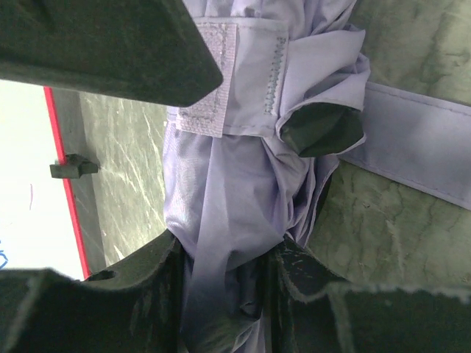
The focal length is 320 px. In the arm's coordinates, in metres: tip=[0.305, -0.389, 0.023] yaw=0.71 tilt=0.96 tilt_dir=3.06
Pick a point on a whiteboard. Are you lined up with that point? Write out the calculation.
Whiteboard: pixel (2, 216)
Spot straight below the gripper: (260, 205)
Error right in the image: about -0.285 m
Error up in the image: about -0.069 m
Image right, in the arm's axes = (cos(yaw), sin(yaw)) = (cos(0.71), sin(0.71)) = (0.758, 0.652)
Image up, in the arm's axes = (-sin(yaw), cos(yaw)) = (-0.652, 0.758)
Move = error right * image right + error up * image up = -0.285 * (0.758, 0.652) + (-0.069) * (-0.652, 0.758) = (-0.171, -0.238) m
Goal = tip + move = (0.305, -0.389) + (-0.171, -0.238) = (0.134, -0.627) m
Distance to move = sqrt((-0.171)^2 + (-0.238)^2) = 0.293 m
Lined up (within 0.02 m)? 0.293 >= 0.02, so no
